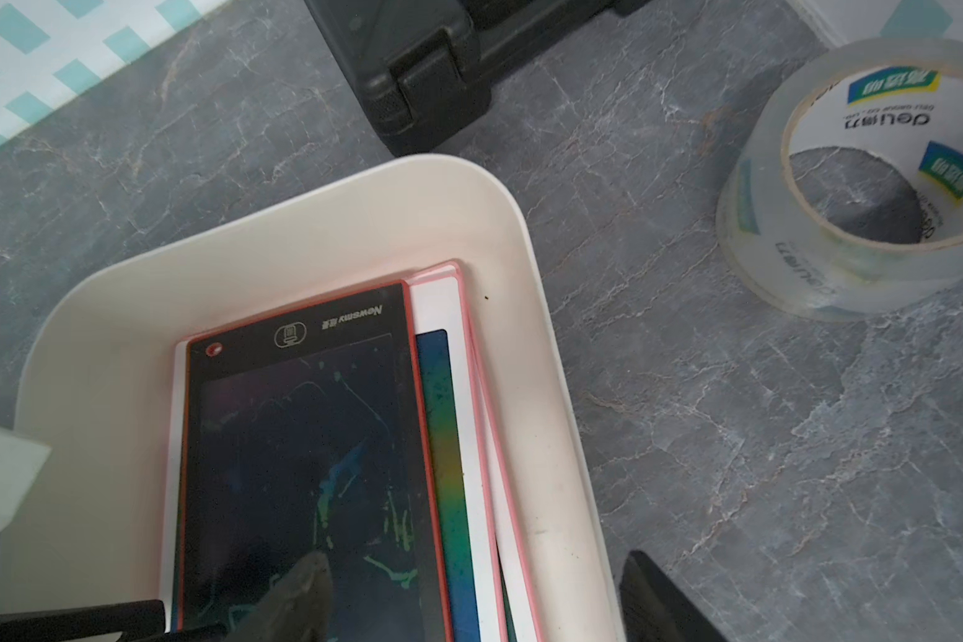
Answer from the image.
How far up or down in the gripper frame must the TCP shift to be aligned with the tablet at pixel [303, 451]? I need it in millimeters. 59 millimeters down
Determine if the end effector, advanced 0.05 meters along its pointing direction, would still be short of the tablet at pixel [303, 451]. Yes
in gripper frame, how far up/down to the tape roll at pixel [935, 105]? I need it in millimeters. 96 millimeters up
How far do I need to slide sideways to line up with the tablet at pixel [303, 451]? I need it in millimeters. 96 millimeters to the left
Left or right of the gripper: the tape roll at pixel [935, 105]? Right
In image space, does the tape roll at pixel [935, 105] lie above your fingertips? Yes
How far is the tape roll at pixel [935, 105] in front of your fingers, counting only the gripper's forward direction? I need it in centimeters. 14.2 centimeters
